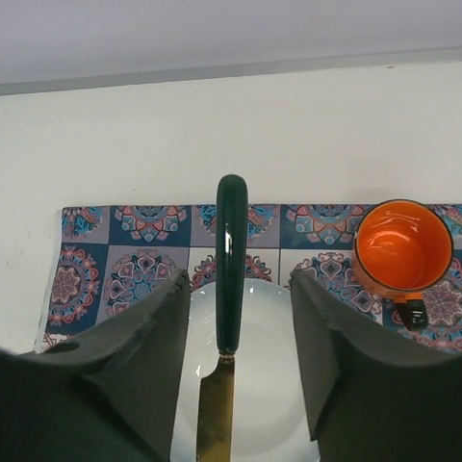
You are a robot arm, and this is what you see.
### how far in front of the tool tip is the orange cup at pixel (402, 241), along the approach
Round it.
0.18 meters

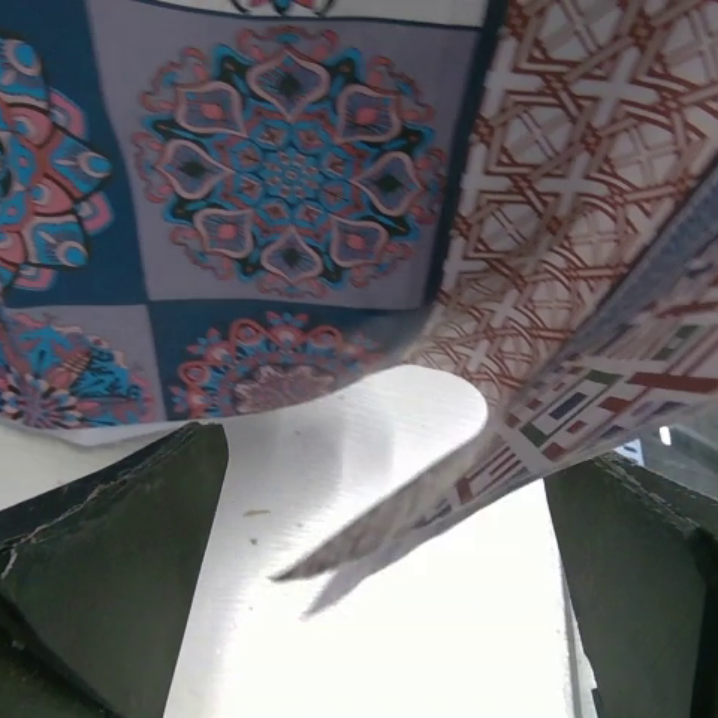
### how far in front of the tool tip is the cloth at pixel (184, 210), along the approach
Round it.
0.11 meters

